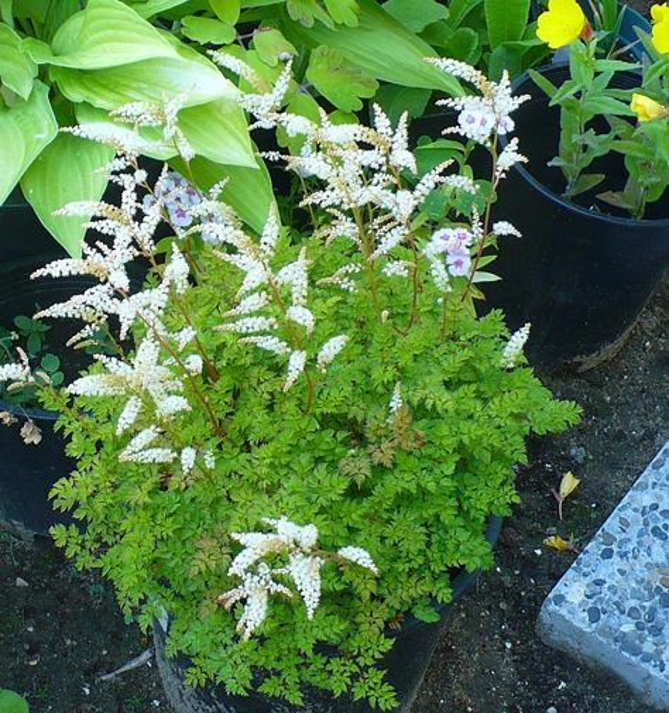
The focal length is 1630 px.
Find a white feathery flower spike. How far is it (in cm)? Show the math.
Location: (291, 568)
Endpoints: (219, 597), (362, 548)
Span in pixels = sqrt((362 - 219)**2 + (597 - 548)**2) = 151 px
Actual span ~ 9.5 cm
Distance from the camera = focal length * actual span / span in pixels = 1630 * 9.5 / 151 = 102.5 cm
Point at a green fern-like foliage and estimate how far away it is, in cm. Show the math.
Location: (312, 477)
Endpoints: (113, 579), (524, 367)
Span in pixels = sqrt((524 - 113)**2 + (579 - 367)**2) = 462 px
Actual span ~ 33.9 cm
Distance from the camera = focal length * actual span / span in pixels = 1630 * 33.9 / 462 = 119.6 cm
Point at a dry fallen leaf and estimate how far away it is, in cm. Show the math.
Location: (565, 489)
Endpoints: (558, 513), (572, 473)
Span in pixels = sqrt((572 - 558)**2 + (513 - 473)**2) = 42 px
Actual span ~ 4.2 cm
Distance from the camera = focal length * actual span / span in pixels = 1630 * 4.2 / 42 = 163.0 cm
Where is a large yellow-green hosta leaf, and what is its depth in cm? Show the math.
Location: (146, 82)
Endpoints: (58, 85), (229, 81)
Span in pixels = sqrt((229 - 58)**2 + (85 - 81)**2) = 171 px
Actual span ~ 14.3 cm
Distance from the camera = focal length * actual span / span in pixels = 1630 * 14.3 / 171 = 136.3 cm
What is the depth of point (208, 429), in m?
1.198
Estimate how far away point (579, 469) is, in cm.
165.8
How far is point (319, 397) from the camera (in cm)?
119.6
